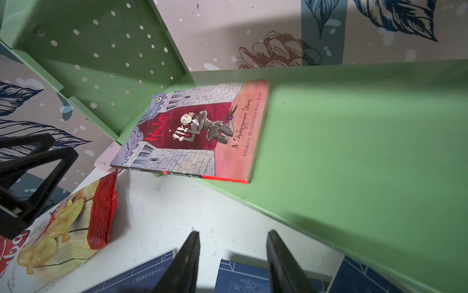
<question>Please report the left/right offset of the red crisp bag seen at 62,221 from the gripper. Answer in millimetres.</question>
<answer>Best guess: 317 mm left.</answer>
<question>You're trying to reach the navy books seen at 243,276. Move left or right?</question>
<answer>Should be right.</answer>
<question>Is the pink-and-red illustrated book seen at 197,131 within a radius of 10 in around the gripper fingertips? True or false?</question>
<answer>True.</answer>
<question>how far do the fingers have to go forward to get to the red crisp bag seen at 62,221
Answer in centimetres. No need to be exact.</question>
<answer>The red crisp bag seen at 62,221 is 15 cm ahead.</answer>
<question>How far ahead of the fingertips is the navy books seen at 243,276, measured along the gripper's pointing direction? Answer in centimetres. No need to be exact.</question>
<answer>Around 5 cm forward.</answer>
